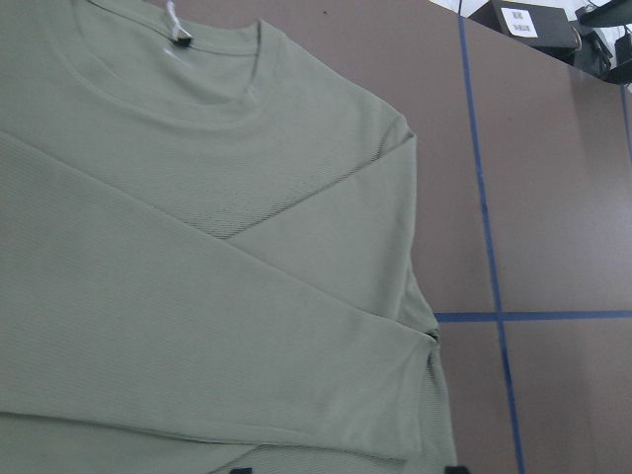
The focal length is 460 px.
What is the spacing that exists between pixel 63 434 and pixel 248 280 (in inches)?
6.43

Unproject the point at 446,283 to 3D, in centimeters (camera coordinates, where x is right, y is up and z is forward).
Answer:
(14.1, -4.8, 49.6)

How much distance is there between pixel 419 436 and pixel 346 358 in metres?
0.109

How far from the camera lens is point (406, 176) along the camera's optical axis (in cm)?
49.5

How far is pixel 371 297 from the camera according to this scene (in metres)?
0.439

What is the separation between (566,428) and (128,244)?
0.530 meters

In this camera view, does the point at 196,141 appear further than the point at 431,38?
No

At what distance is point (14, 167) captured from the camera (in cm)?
31.1

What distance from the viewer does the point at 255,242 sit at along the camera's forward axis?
389 mm

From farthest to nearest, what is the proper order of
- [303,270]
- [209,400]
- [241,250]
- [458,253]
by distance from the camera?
[458,253]
[303,270]
[241,250]
[209,400]

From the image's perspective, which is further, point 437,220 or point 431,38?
point 431,38

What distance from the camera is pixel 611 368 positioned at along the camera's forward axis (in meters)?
0.620

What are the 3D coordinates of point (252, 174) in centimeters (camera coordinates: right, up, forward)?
(-5.6, 5.7, 40.3)

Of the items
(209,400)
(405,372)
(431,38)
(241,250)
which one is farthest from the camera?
(431,38)

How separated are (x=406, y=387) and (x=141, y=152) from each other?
31.5 cm

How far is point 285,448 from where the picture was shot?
36.5 cm

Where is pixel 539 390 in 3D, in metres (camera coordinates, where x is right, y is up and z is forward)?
(0.260, -0.176, 0.535)

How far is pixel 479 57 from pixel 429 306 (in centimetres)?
36.2

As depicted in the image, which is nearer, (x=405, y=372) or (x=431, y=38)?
(x=405, y=372)

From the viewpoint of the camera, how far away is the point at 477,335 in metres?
0.502

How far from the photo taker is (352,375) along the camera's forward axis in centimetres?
40.7

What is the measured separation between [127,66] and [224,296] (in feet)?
0.655

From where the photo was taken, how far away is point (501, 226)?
564 millimetres
